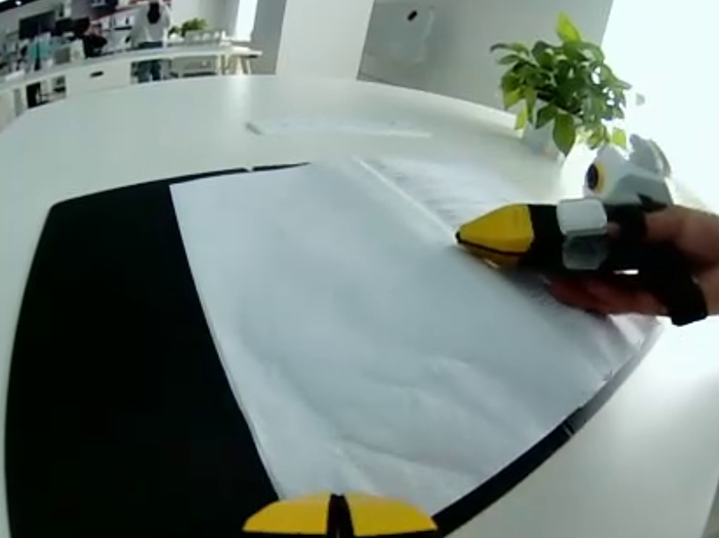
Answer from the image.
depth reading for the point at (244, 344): 161 mm
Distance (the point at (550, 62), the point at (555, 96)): 104 mm
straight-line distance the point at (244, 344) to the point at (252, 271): 55 mm
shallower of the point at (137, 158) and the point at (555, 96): The point at (137, 158)
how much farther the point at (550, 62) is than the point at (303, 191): 414 mm
